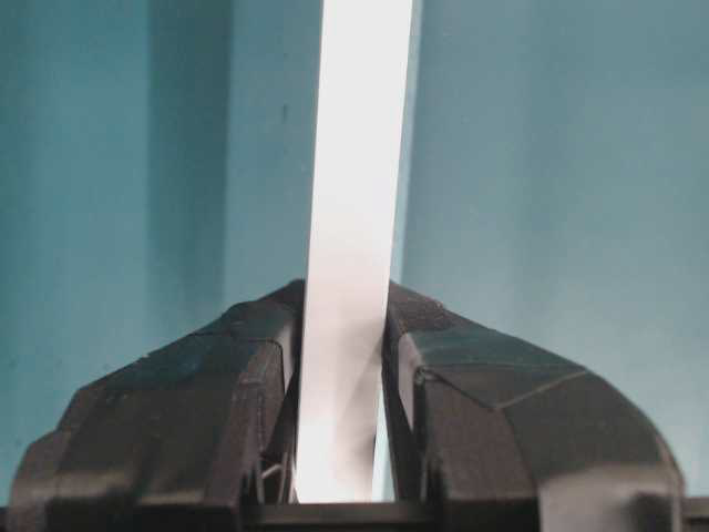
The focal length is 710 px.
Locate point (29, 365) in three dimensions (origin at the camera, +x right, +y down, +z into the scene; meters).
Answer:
(-0.141, 0.047, 0.317)

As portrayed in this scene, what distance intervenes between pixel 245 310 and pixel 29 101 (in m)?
0.222

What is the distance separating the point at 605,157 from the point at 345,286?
218mm

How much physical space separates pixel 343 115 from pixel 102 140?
0.681 feet

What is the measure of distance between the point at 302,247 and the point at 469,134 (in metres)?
0.087

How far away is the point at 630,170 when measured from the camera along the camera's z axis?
30.7 cm

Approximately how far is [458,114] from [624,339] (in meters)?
0.128

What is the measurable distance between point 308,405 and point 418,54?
205mm

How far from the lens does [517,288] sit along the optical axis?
0.316m

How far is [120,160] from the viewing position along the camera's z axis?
0.988 ft

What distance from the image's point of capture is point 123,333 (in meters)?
0.315

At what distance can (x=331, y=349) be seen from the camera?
12.9 centimetres

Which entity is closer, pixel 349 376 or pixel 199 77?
pixel 349 376

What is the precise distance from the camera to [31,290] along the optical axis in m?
0.311

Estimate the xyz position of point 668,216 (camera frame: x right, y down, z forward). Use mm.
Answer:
(145, -20, 311)

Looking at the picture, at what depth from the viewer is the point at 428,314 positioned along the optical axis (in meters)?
0.121

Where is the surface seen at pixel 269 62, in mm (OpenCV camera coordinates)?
(-30, -83, 295)

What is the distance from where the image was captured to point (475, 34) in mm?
295

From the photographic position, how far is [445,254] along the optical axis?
31.3 cm

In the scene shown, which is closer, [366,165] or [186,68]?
[366,165]

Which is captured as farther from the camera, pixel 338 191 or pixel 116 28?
pixel 116 28
